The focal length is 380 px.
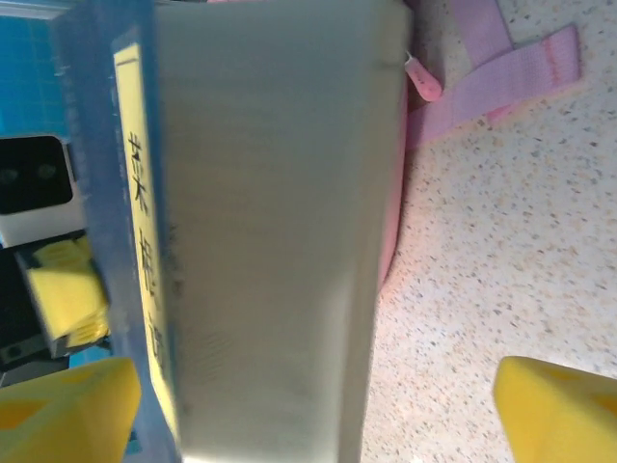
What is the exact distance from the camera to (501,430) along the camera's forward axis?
0.773 feet

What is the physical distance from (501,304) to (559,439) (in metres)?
0.17

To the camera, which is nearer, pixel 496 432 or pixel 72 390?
pixel 72 390

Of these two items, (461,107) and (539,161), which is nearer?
(539,161)

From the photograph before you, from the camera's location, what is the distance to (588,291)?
178mm

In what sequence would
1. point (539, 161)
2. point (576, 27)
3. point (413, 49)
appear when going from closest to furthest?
1. point (576, 27)
2. point (539, 161)
3. point (413, 49)

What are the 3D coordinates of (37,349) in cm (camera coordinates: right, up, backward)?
(-15.6, -6.5, -21.4)

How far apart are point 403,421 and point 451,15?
1.045ft

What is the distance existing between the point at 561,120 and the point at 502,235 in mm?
68

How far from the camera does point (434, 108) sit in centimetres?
25.1

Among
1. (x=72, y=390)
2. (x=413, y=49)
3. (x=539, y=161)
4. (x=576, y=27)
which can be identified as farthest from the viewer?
(x=413, y=49)

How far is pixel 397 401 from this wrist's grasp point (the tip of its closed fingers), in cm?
28.5

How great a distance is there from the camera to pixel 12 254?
0.20 m

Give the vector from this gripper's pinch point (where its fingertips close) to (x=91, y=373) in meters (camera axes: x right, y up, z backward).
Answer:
(-0.049, 0.005, 0.013)

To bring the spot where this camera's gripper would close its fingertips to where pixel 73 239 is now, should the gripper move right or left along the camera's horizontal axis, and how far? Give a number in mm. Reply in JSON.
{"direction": "left", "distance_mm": 130}

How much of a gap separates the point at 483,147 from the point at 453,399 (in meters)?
0.18

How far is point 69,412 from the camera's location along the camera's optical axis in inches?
2.71

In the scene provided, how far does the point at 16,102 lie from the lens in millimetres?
688

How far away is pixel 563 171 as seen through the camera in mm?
181

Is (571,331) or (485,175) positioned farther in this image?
(485,175)

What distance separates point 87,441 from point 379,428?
0.36 metres

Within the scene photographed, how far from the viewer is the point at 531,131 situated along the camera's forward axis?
193 mm

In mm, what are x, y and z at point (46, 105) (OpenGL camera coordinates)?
(-498, 245, -706)

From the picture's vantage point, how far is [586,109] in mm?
169

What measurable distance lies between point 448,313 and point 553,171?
12.2cm

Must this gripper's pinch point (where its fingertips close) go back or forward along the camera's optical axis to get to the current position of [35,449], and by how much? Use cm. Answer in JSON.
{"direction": "back", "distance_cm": 3.2}

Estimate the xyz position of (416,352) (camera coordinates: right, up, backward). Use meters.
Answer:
(0.087, -0.095, -0.305)
